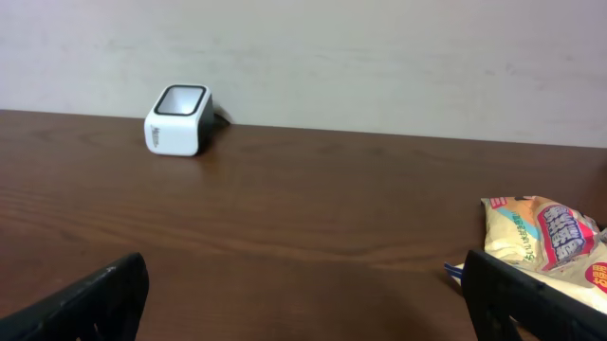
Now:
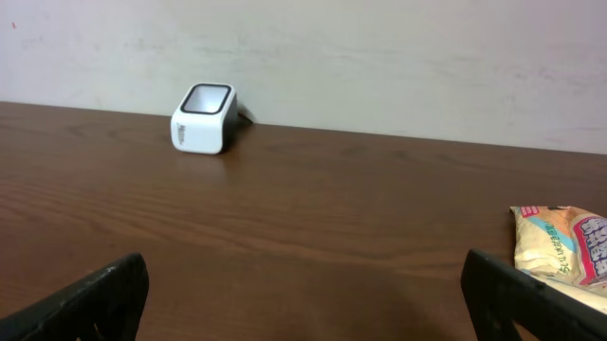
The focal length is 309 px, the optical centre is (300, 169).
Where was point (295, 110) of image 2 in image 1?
[272, 110]
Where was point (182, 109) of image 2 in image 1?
[156, 111]
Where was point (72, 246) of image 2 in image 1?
[39, 255]
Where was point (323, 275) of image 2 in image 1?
[300, 272]
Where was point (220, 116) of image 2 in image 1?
[195, 117]
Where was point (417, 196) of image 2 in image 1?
[393, 192]
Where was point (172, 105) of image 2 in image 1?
[145, 107]
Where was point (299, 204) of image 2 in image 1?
[276, 203]
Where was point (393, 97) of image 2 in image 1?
[368, 95]
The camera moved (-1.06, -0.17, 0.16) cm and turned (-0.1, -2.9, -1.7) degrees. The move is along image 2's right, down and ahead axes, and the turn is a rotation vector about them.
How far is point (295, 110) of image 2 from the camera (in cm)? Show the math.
Same point in image 1: (272, 110)
Lens distortion: small
Without the rotation = (272, 110) rotated by (0.1, 2.9, 1.7) degrees = (289, 109)
Shift in x = 289 - 295 = -6 px, too small to triangulate
Depth ≈ 56.6 cm
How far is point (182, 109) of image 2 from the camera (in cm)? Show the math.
Same point in image 1: (156, 111)
Lens distortion: small
Without the rotation = (156, 111) rotated by (0.1, 2.9, 1.7) degrees = (176, 108)
Shift in x = 176 - 182 = -6 px, too small to triangulate
Depth ≈ 48.2 cm
